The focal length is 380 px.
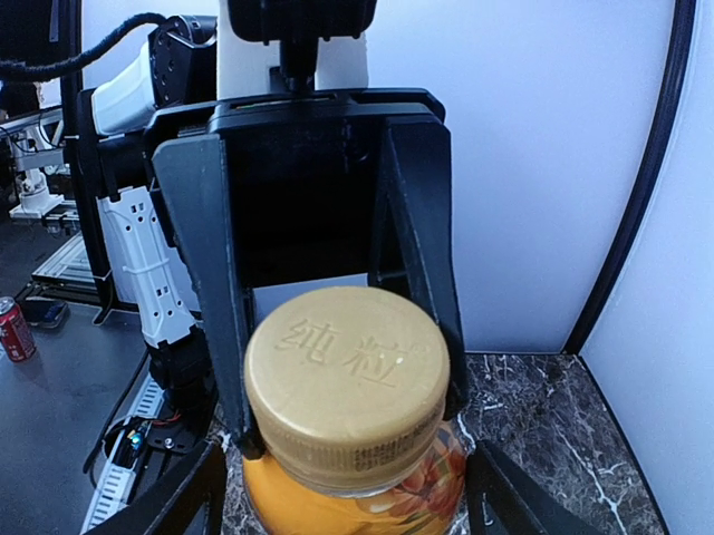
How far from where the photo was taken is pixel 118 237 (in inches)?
15.67

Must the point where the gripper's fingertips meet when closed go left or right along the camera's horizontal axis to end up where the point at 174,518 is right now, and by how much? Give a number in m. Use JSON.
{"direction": "left", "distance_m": 0.033}

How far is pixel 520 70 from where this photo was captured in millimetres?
482

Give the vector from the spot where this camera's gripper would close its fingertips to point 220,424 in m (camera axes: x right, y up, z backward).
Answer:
(-0.186, -0.177, -0.418)

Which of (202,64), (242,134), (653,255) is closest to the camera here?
(242,134)

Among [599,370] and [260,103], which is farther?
[599,370]

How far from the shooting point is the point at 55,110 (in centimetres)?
57.4

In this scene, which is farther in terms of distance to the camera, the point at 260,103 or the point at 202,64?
the point at 202,64

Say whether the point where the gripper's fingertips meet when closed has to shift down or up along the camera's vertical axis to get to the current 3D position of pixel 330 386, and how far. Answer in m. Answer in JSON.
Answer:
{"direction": "up", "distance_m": 0.032}

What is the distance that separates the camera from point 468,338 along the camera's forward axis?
74.8 cm

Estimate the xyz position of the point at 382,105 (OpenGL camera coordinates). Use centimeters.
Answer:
(1.1, 5.0, -10.9)

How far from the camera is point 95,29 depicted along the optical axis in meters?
0.431

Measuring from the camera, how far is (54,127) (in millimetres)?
590

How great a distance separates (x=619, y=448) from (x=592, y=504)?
0.465 ft

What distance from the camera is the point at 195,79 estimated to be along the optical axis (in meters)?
0.185

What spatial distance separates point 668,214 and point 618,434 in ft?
1.330

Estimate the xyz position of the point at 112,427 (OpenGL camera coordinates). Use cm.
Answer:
(-35.0, -23.7, -46.4)

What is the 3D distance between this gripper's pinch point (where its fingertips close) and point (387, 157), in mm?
84

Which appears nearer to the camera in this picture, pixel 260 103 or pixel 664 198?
pixel 260 103

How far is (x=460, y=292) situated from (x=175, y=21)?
62.8 centimetres

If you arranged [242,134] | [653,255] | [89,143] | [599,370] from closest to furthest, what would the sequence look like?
[242,134] → [89,143] → [653,255] → [599,370]

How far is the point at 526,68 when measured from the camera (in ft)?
1.575

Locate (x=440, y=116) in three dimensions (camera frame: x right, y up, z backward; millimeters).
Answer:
(32, 52, -120)

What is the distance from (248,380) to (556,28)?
635 mm

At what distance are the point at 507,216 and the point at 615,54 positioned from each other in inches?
13.79

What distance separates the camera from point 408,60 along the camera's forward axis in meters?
0.483

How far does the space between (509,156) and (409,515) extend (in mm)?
590
